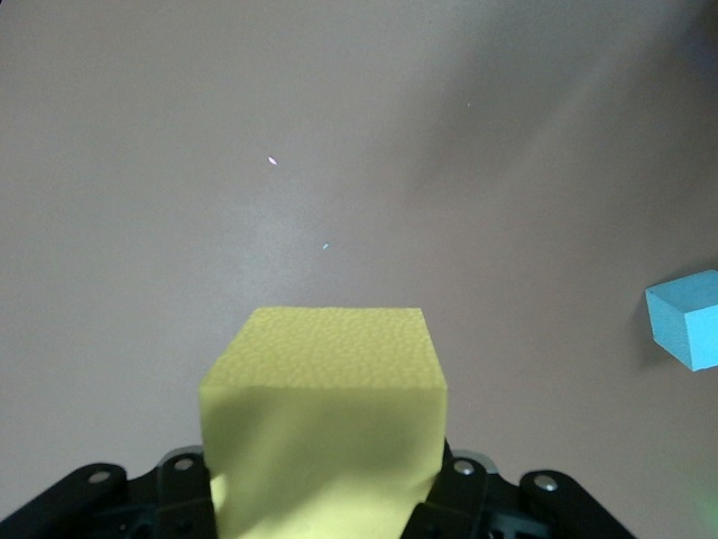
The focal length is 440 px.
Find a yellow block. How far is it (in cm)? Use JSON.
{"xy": [322, 401], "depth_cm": 10.4}
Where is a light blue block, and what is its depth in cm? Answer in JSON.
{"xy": [681, 303], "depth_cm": 37.5}
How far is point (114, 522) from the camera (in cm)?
10.1
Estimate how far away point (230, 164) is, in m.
0.39
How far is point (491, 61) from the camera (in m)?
0.36
